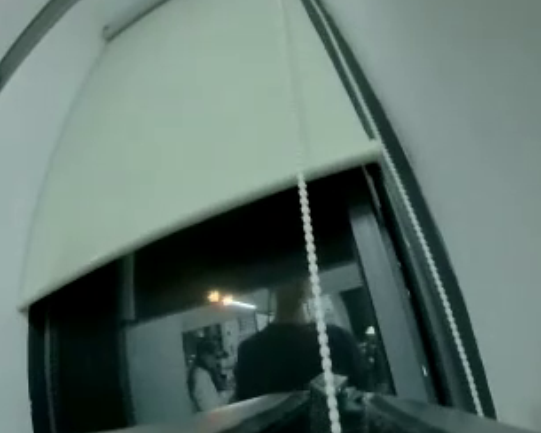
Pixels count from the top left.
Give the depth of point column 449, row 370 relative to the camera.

Roughly 17.5 cm from the viewpoint.

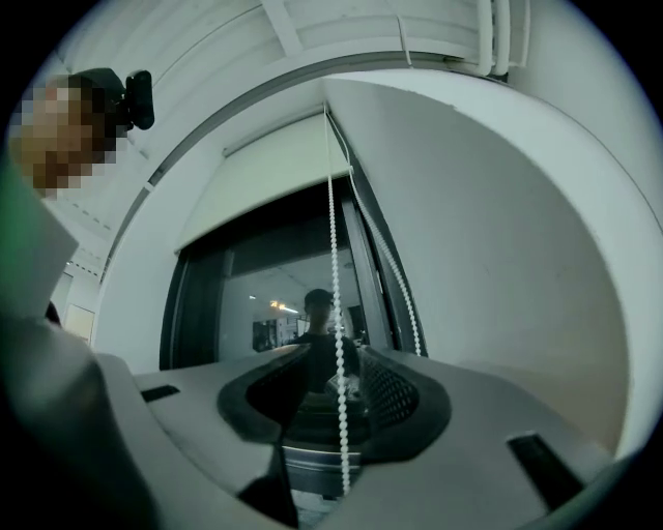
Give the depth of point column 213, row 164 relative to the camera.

Roughly 79.0 cm from the viewpoint.

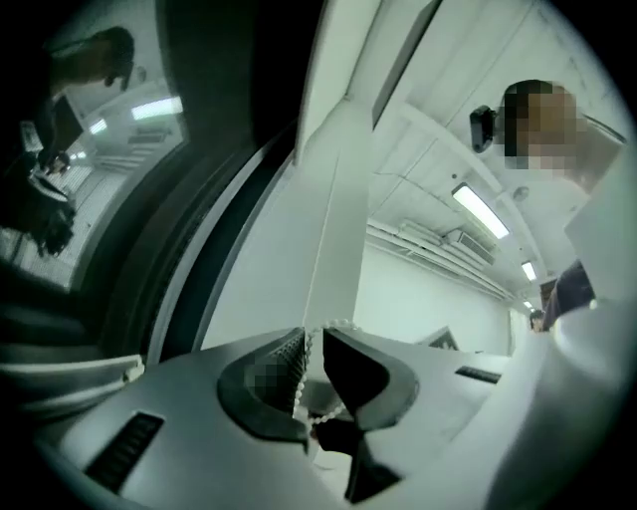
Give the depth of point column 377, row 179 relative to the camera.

Roughly 171.9 cm from the viewpoint.

